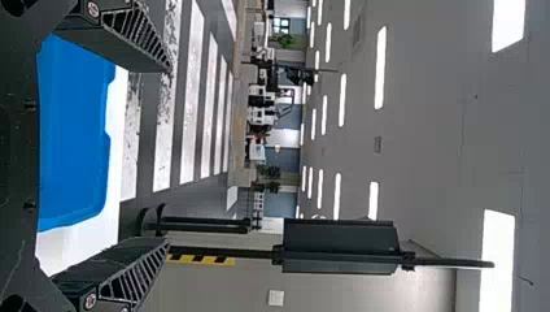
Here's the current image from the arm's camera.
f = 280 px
The scene depth at point <483, 248> is 207 centimetres.
The estimated depth of point <193, 183> from the camera is 369 centimetres.
The distance separating point <483, 248> and point <379, 148> is roughly 228 centimetres.
Seen from the camera, point <446, 70> lies at a depth of 263 centimetres.
Of the pair point <335, 103> and point <256, 94>, the one farther out is point <256, 94>.
From the lens, point <379, 148> is about 420 centimetres away.
